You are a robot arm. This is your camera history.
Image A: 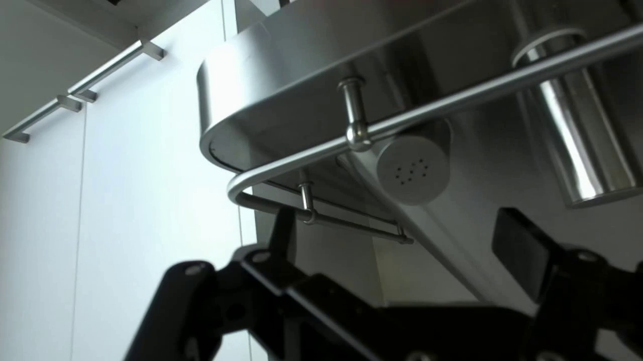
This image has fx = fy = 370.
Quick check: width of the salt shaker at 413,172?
3.7 centimetres

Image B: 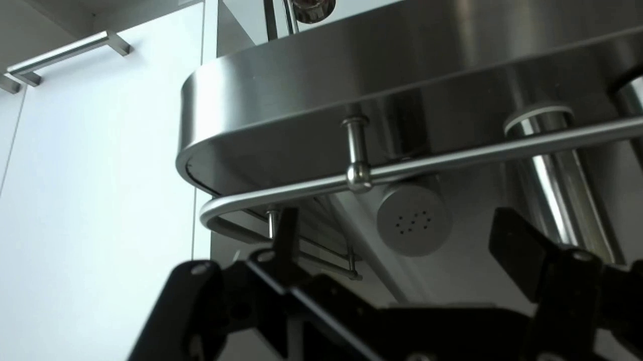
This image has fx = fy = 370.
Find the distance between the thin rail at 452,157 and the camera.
16.3 centimetres

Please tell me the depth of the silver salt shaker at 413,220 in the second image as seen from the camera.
17.6 centimetres

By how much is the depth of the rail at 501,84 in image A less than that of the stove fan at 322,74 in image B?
2.4 centimetres

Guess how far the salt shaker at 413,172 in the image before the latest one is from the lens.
18.7 centimetres

